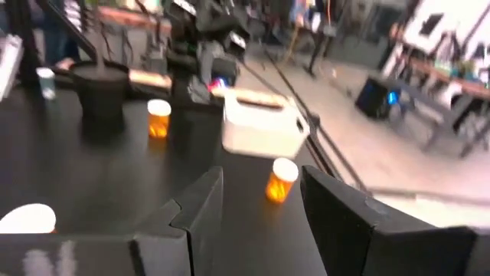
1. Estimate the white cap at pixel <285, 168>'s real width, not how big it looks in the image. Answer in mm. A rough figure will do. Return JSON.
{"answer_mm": 52}
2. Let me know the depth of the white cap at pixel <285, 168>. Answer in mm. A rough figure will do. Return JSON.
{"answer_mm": 451}
